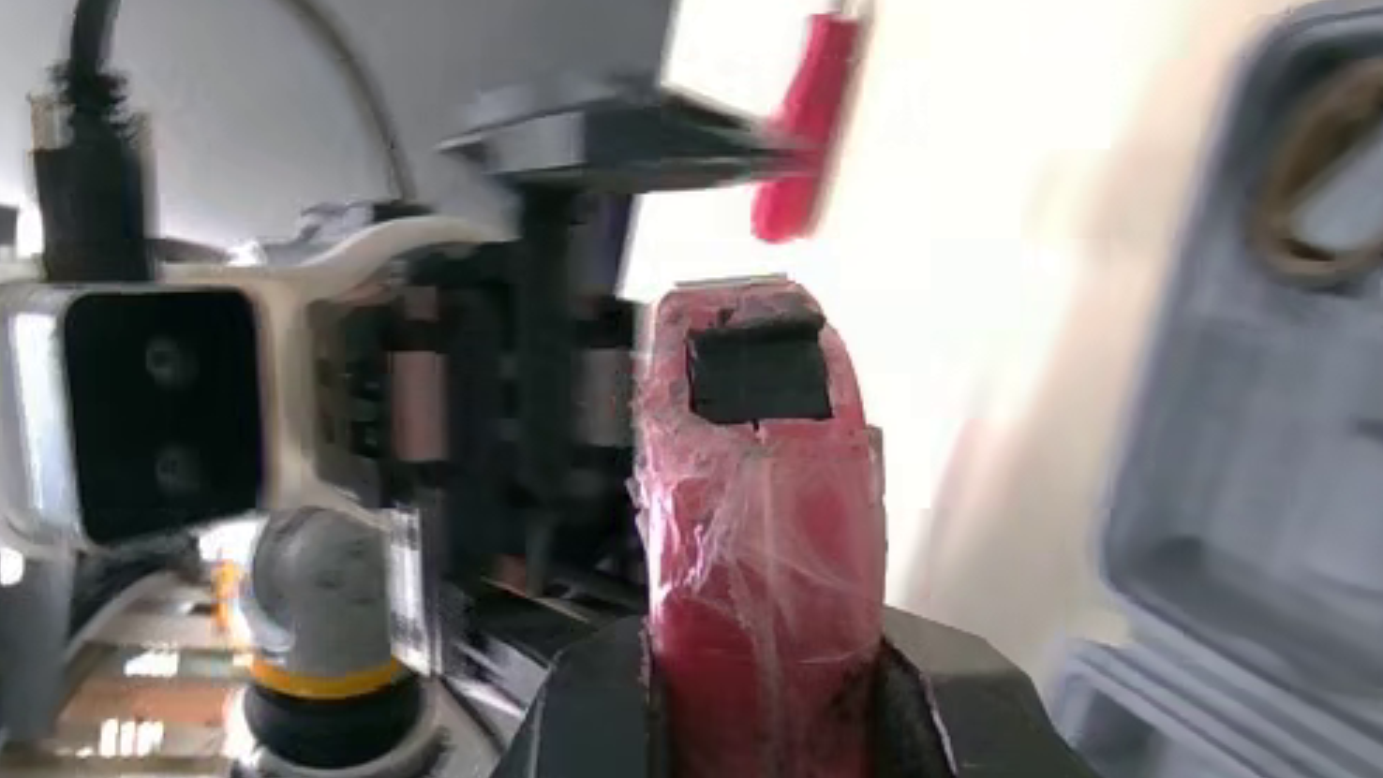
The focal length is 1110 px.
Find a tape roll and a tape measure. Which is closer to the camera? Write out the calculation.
Tape roll: at (1350, 161), depth ≈ 20.0 cm
Tape measure: at (760, 641), depth ≈ 8.3 cm
Comparison: 8.3 < 20.0
Closer to the camera: tape measure
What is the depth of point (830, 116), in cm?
42.3
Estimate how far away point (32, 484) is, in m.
0.174
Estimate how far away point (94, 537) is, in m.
0.173
